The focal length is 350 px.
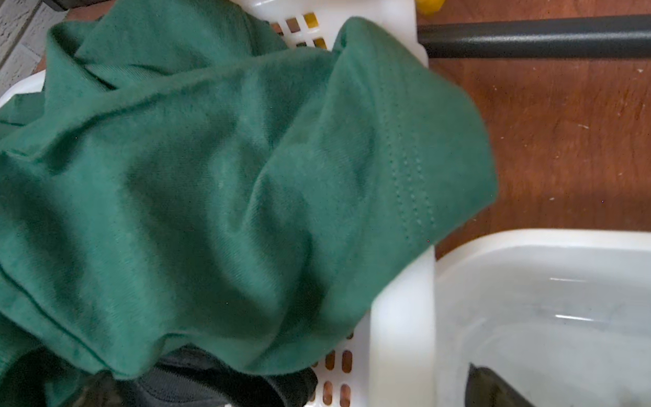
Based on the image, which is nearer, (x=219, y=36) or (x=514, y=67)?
(x=219, y=36)

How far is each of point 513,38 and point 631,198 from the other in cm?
9.4

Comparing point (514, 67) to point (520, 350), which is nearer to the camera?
point (520, 350)

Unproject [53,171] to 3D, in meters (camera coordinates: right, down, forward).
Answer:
(-0.095, -0.010, 0.115)

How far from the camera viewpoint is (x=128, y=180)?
109 mm

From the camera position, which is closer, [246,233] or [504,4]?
[246,233]

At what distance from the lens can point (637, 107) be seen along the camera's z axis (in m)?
0.195

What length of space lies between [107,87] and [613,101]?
256mm

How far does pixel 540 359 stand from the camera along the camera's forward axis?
6.67 inches

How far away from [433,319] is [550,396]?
0.347ft

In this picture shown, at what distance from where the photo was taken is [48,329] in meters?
0.109

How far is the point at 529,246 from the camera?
0.132 metres

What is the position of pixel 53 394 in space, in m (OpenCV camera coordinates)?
(-0.119, 0.078, 0.147)

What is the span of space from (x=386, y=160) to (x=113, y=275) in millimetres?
93

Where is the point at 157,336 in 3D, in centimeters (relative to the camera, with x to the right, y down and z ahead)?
(-4.9, 3.6, 9.9)

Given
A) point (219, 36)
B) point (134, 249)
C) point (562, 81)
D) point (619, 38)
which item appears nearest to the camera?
point (134, 249)

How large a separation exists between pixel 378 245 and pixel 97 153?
3.78 inches

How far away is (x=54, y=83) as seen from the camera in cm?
14.5

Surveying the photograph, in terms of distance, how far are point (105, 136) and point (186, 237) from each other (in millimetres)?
43

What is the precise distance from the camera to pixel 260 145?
129 millimetres

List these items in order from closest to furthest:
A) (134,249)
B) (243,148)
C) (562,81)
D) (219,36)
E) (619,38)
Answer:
(134,249), (243,148), (219,36), (619,38), (562,81)

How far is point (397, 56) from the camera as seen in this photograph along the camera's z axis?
0.358 feet

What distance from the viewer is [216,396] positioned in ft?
0.530
